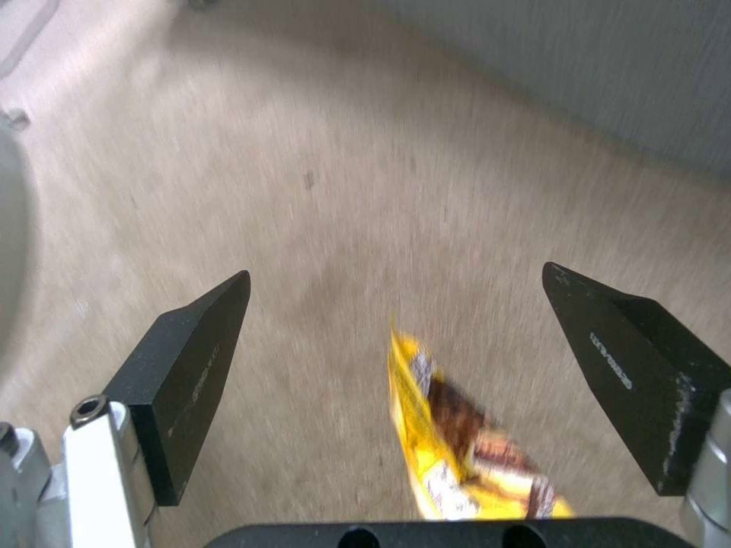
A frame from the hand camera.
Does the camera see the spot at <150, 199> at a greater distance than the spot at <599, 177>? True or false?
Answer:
True.
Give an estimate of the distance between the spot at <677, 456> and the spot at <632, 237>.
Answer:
32 cm.
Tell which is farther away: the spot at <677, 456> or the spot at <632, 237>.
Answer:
The spot at <632, 237>.
